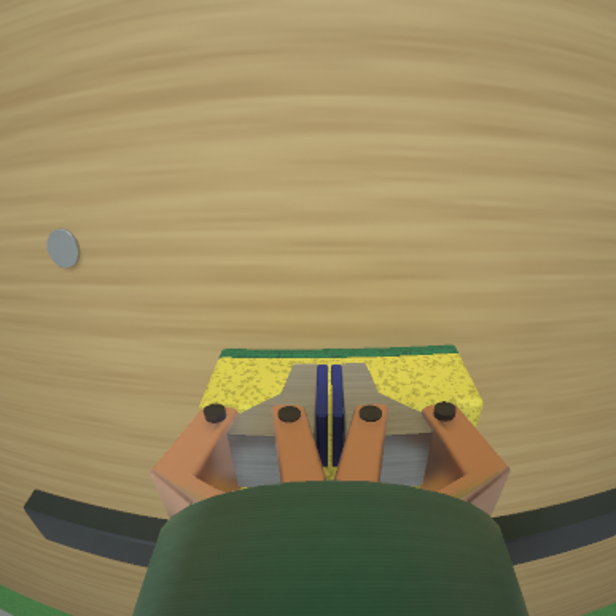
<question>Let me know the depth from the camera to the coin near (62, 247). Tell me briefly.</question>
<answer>Looks like 15.4 centimetres.</answer>
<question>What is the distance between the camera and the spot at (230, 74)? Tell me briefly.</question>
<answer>Roughly 12.4 centimetres from the viewpoint.</answer>
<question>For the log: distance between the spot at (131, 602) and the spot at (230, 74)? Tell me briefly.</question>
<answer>They're about 49.4 centimetres apart.</answer>
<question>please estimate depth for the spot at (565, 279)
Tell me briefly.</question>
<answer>15.3 centimetres or so.</answer>
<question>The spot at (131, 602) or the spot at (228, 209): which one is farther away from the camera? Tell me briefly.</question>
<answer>The spot at (131, 602), by depth.</answer>
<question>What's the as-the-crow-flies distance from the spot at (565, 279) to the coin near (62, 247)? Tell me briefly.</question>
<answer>Roughly 22.2 centimetres.</answer>
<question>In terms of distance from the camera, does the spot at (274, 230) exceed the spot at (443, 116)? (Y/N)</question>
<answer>Y</answer>
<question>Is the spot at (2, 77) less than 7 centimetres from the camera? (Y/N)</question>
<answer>N</answer>
